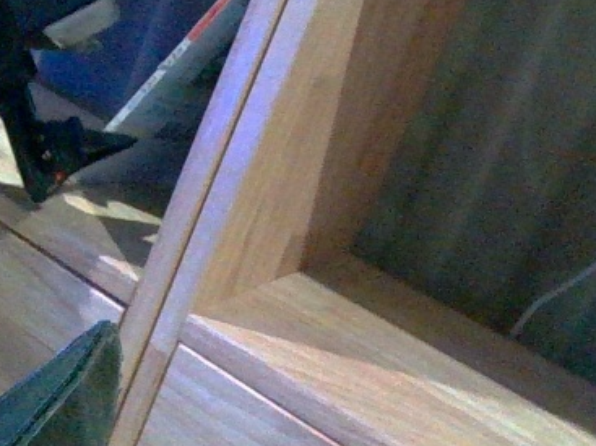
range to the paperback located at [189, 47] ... 44.2 cm
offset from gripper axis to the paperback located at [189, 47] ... left by 10.3 cm and down by 6.1 cm
